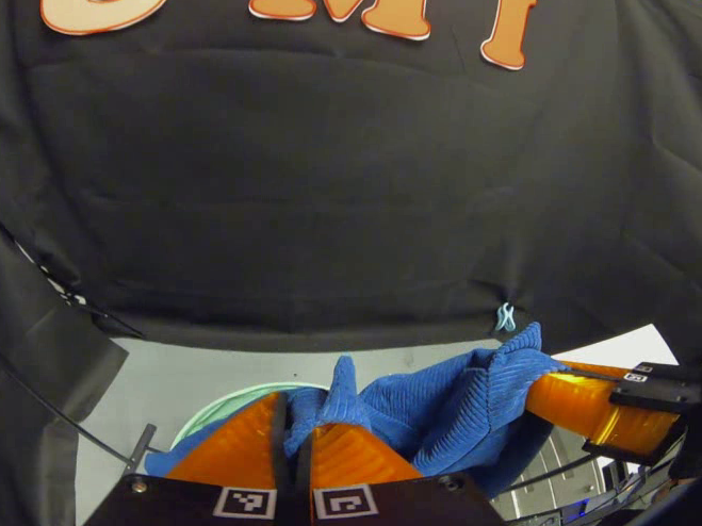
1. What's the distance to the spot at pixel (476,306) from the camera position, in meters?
1.138
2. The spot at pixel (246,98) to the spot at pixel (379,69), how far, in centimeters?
27.7
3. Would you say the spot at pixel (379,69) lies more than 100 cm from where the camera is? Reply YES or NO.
NO
